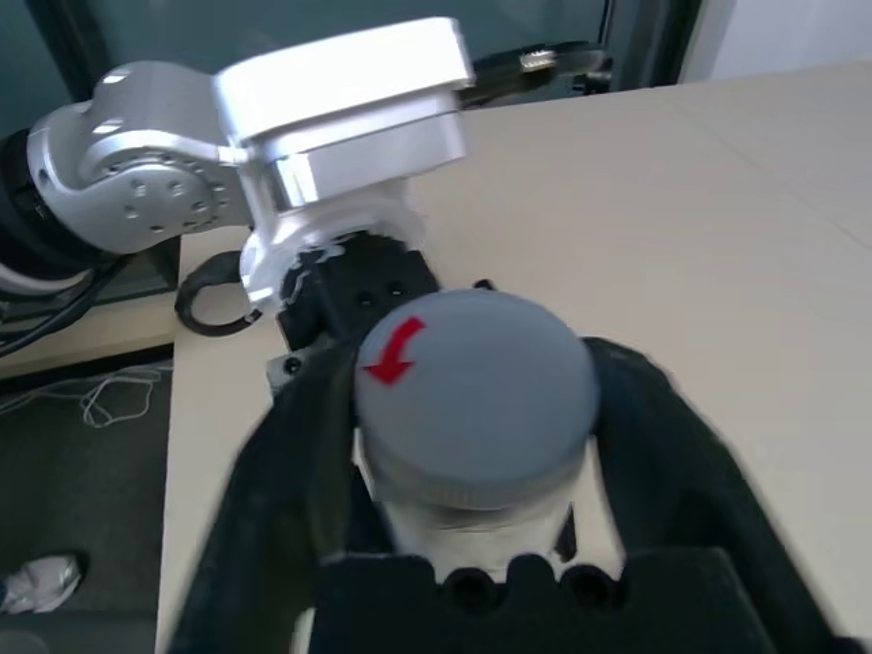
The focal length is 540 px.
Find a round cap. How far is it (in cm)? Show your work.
Position in the image: (477, 388)
Opposite edges: (356, 399), (597, 399)
Span in the image = 597 - 356 = 241 px
True span ≈ 4.8 cm
Depth = focal length × true span / span in the image = 540 × 4.8 / 241 = 10.8 cm
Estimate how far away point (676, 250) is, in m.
0.48
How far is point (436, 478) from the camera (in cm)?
9.7
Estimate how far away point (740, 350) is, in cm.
39.2
